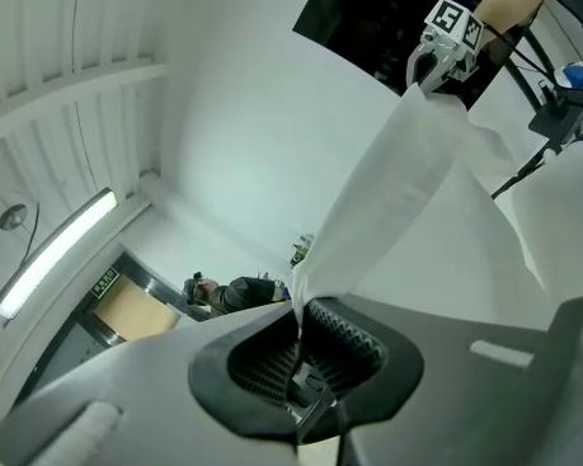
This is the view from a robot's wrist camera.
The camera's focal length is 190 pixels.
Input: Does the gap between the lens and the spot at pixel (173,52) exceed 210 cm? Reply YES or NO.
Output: NO
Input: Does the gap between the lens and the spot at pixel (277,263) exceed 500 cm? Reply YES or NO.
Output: NO
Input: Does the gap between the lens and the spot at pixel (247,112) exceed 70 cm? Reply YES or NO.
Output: YES
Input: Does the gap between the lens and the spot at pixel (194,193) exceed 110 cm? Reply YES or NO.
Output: YES
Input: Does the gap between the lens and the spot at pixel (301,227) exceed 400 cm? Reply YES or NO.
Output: NO
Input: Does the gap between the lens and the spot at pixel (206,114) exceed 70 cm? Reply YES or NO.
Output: YES
